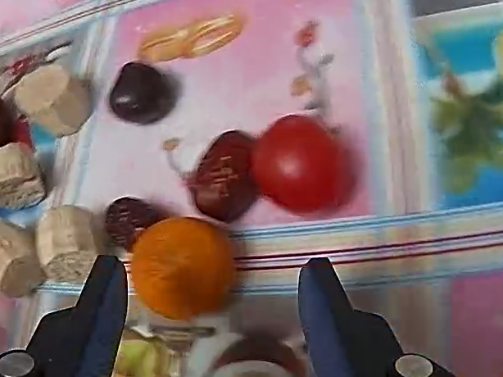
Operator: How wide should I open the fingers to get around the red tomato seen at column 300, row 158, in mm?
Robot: About 30 mm
